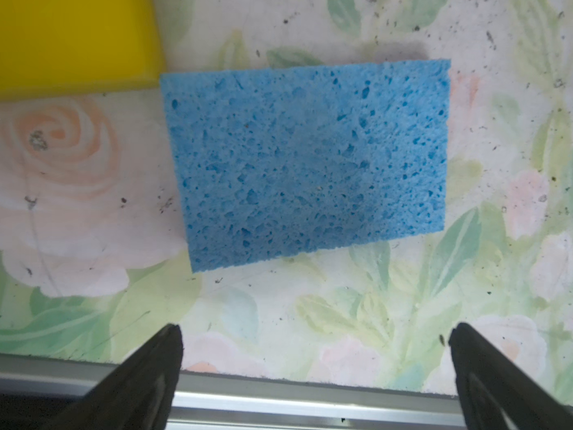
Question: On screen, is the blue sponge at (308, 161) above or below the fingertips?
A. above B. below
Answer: A

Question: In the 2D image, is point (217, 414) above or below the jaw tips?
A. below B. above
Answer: A

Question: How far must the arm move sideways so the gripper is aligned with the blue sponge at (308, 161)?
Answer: Left 0.3 cm.

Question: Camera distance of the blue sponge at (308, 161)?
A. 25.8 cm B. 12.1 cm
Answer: B

